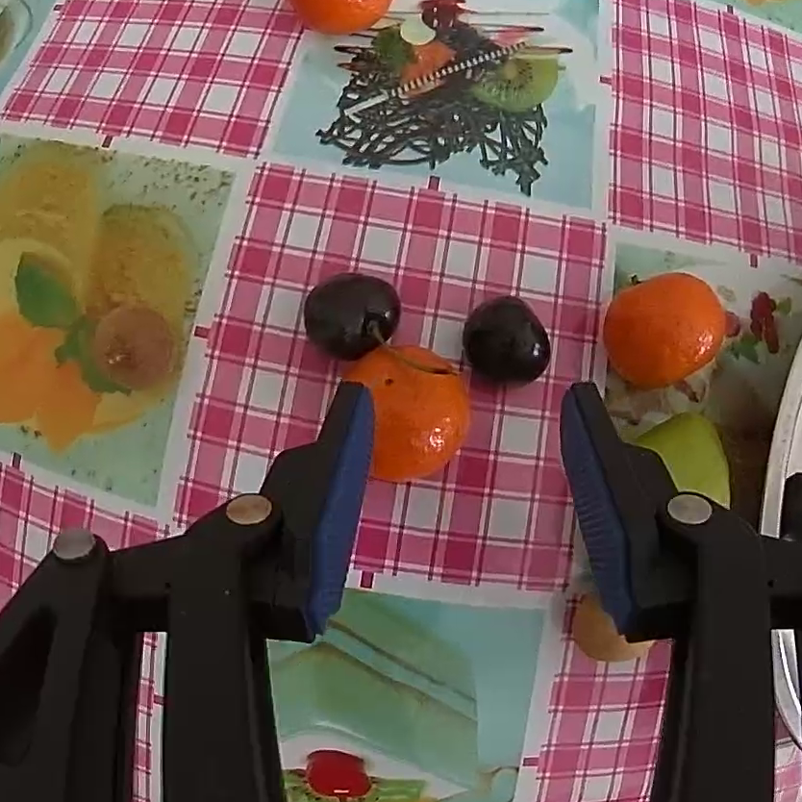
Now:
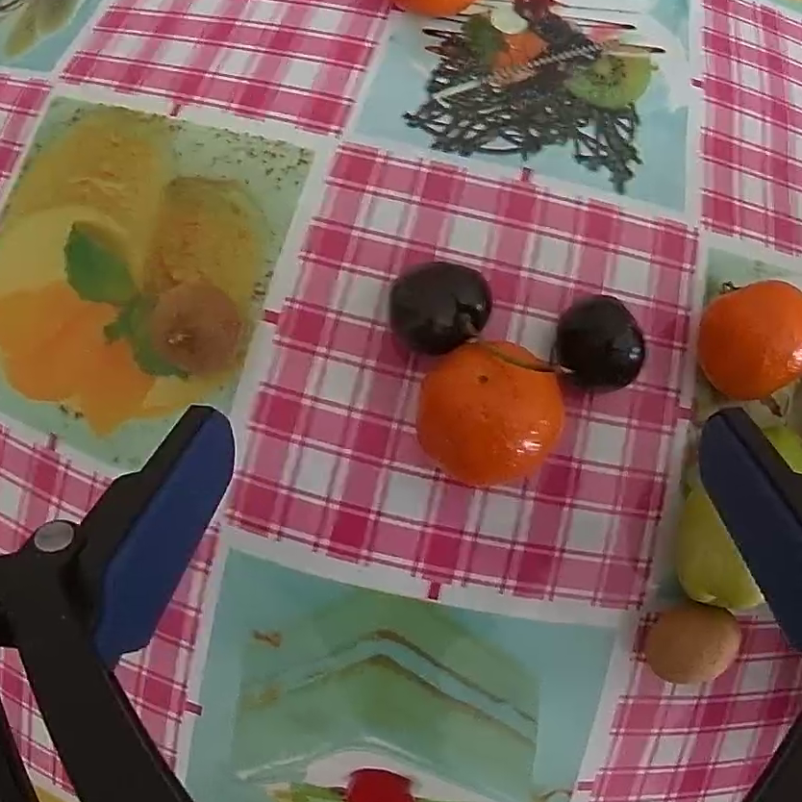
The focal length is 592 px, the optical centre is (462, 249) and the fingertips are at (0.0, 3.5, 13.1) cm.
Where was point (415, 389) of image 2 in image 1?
[335, 393]
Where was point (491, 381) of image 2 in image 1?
[396, 384]
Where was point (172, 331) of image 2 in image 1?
[111, 351]
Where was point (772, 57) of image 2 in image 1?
[685, 48]
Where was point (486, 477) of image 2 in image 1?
[401, 473]
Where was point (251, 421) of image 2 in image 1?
[190, 430]
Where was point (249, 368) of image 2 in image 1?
[185, 381]
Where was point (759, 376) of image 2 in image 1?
[663, 366]
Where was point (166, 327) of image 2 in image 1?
[107, 348]
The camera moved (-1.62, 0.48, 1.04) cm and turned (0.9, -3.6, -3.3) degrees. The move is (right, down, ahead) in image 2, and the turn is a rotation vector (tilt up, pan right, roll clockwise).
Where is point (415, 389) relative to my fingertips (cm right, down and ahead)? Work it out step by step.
In image 1: (335, 393)
Lens distortion: too large to triangulate
Depth ≈ 16.3 cm
Right of the camera = (x − centre x) × depth / focal length = (415 − 462) × 16.3 / 592 = -1.3 cm
Down from the camera = (y − centre y) × depth / focal length = (389 − 249) × 16.3 / 592 = 3.9 cm
From the fingertips = (right, down, depth) − fingertips = (-1.3, 3.9, 16.3) − (0.0, 3.5, 13.1) = (-1.3, 0.4, 3.2) cm
Between the fingers? no
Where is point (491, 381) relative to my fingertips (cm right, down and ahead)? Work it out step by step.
In image 1: (396, 384)
Lens distortion: small
With the camera's turn undone = (396, 384) rotated by (-0.9, 3.6, 3.3) degrees = (425, 390)
Parallax in x = 425 − 491 = -66 px
Pixels from centre = 425 − 462 = -37 px
Depth = (focal length × move right − pixels from centre × move ahead) / parallax = (592 × (-1.62) − (-37) × 1.04) / (-66) = (-959.04 − (-38.48)) / (-66) = -920.56 / (-66) = 13.9 cm
Right of the camera = (x − centre x) × depth / focal length = (491 − 462) × 13.9 / 592 = 0.7 cm
Down from the camera = (y − centre y) × depth / focal length = (381 − 249) × 13.9 / 592 = 3.1 cm
From the fingertips = (right, down, depth) − fingertips = (0.7, 3.1, 13.9) − (0.0, 3.5, 13.1) = (0.7, -0.4, 0.8) cm
Between the fingers? maybe
